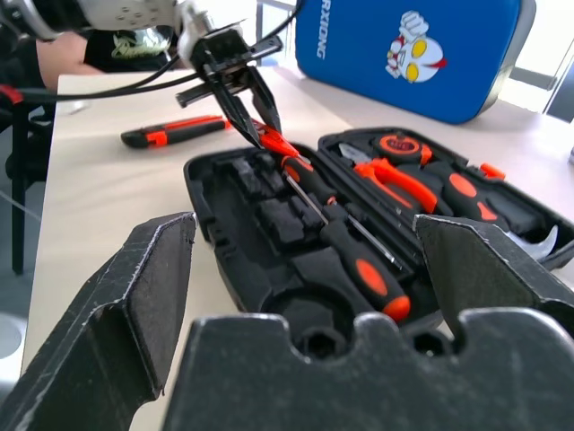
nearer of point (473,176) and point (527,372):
point (527,372)
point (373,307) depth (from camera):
23.1 centimeters
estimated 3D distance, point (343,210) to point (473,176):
15.7 centimeters
